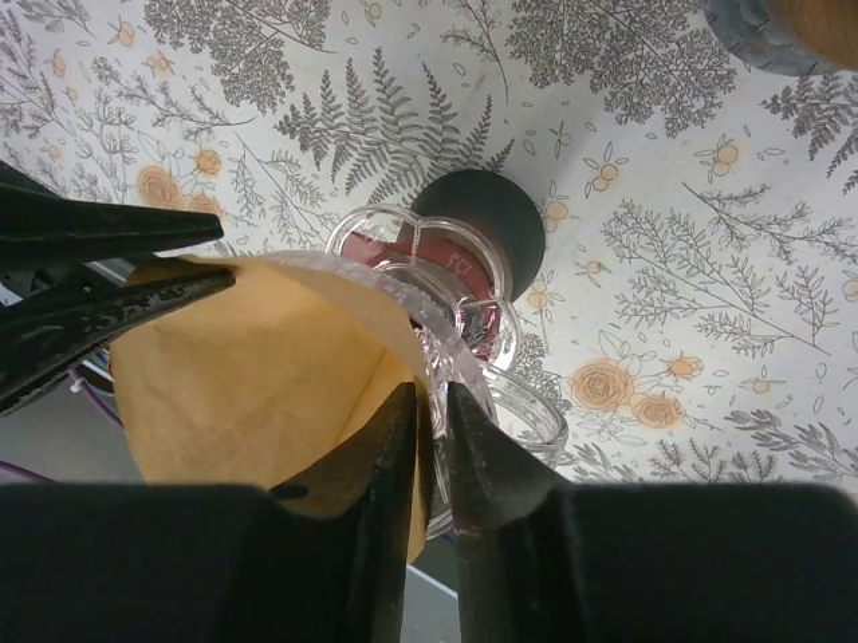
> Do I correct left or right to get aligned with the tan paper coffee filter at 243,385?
left
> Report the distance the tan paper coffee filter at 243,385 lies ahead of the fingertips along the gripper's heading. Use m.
I'd say 0.011 m.
